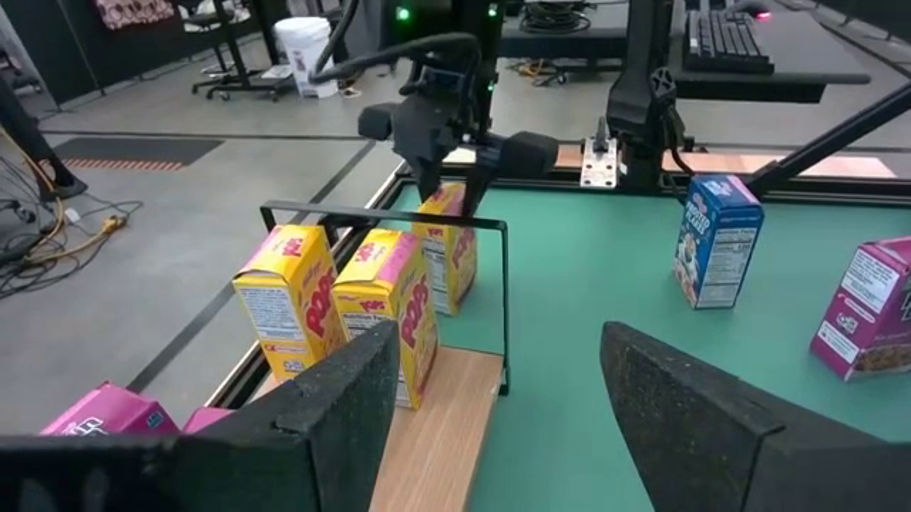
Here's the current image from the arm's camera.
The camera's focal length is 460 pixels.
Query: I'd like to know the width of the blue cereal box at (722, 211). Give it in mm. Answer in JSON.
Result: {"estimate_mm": 75}
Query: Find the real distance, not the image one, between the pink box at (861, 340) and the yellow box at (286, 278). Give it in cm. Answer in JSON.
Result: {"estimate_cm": 45.3}
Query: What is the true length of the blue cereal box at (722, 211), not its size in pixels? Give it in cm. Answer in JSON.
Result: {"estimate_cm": 13.5}
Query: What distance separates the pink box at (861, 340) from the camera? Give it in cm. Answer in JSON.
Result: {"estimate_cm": 37.3}
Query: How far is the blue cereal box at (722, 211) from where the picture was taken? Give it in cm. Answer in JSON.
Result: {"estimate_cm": 41.6}
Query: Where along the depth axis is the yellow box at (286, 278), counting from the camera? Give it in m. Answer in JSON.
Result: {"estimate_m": 0.308}
